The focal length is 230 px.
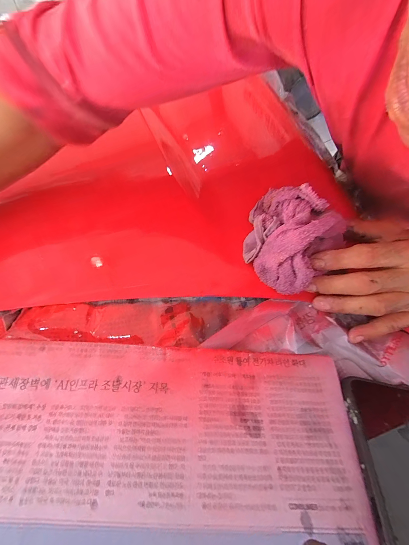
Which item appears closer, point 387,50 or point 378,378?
point 387,50

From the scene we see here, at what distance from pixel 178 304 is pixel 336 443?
0.189 m

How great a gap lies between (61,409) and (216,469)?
0.442ft

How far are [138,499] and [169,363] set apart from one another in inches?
3.70

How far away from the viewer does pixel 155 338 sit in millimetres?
250

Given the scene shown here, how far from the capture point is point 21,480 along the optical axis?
0.567 ft

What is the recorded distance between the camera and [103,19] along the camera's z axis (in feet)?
0.556

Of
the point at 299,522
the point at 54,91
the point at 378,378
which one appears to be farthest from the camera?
the point at 378,378

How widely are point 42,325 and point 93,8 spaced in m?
0.268

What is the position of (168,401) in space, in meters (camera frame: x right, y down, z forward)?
(-0.031, 0.112, 0.204)

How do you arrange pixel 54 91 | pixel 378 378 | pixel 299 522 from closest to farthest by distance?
pixel 299 522, pixel 54 91, pixel 378 378

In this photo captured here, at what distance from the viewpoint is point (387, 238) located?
0.262 meters

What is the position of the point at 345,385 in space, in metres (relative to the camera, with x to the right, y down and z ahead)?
(0.135, 0.108, 0.224)

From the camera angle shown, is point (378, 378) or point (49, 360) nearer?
point (49, 360)

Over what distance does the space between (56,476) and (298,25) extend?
35.9 centimetres

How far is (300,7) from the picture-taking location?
147 mm

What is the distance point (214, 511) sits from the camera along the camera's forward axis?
0.163 meters

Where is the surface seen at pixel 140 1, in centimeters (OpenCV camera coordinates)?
(-4.3, -18.4, 16.0)

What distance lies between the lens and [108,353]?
0.220 meters

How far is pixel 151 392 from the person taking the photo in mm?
206

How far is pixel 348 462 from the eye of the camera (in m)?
0.187

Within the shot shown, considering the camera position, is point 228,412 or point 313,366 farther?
point 313,366

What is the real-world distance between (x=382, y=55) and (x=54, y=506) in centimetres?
39.8
